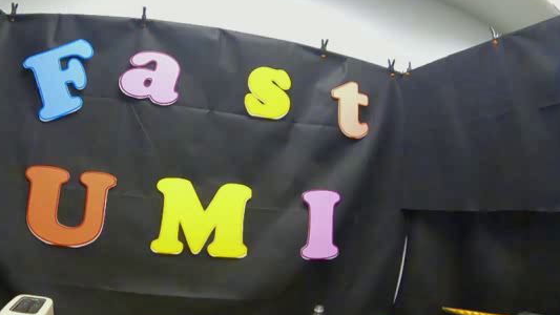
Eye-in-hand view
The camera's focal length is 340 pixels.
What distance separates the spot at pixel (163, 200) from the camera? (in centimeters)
103.1
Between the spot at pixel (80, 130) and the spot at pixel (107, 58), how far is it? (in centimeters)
33.4
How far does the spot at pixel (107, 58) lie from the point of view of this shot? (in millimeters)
1062
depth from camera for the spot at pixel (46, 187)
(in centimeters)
87.6
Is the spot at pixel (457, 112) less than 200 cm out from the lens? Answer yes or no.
yes
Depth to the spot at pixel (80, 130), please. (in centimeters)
97.3
